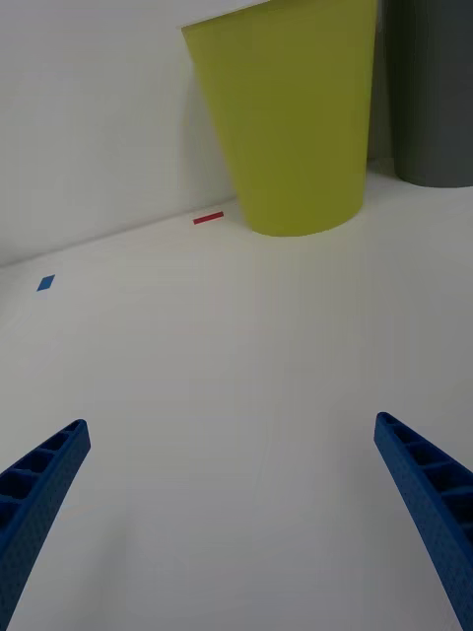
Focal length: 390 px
So which is further, pixel (x=27, y=147) or pixel (x=62, y=32)?
pixel (x=27, y=147)
please estimate depth for pixel (x=189, y=263)
[cm]
47.7
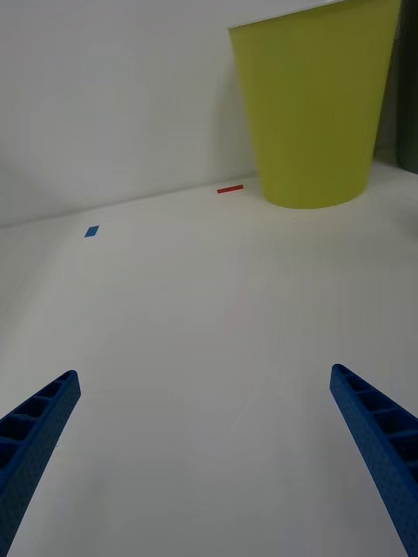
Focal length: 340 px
So which is further, pixel (x=227, y=455) or pixel (x=34, y=23)?
pixel (x=34, y=23)
please estimate depth for pixel (x=277, y=162)
[cm]
46.4
